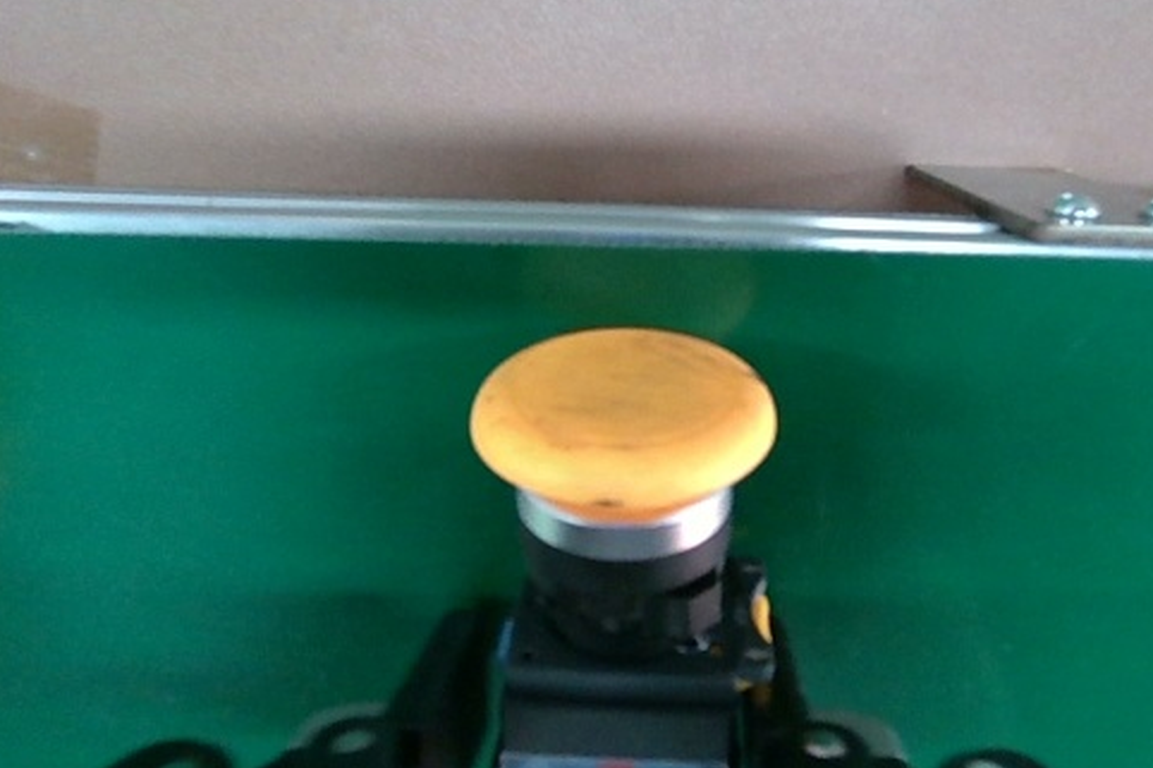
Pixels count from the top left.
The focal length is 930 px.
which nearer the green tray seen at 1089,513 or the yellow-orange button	yellow-orange button
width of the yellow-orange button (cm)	4.0
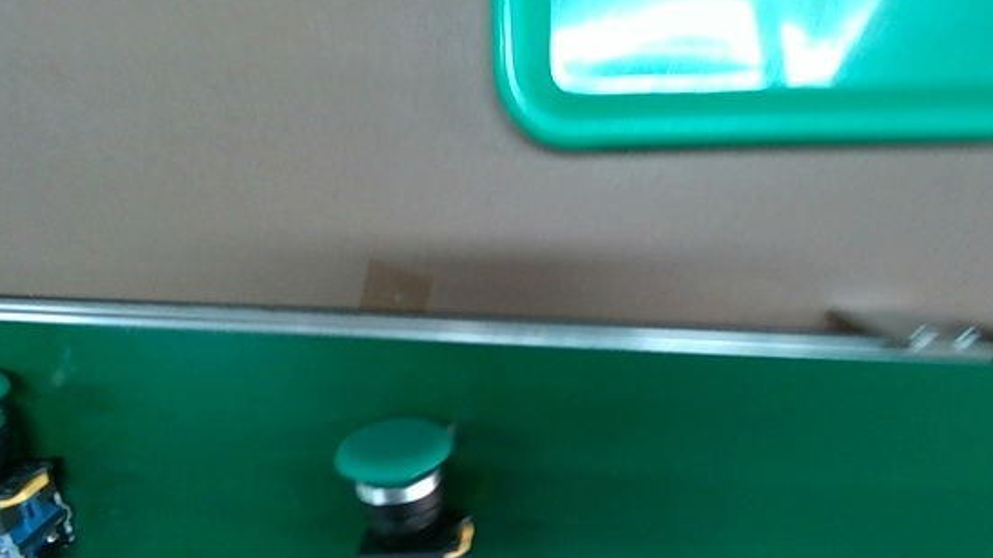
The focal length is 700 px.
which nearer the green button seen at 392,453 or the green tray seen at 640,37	green button
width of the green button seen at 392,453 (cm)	3.8
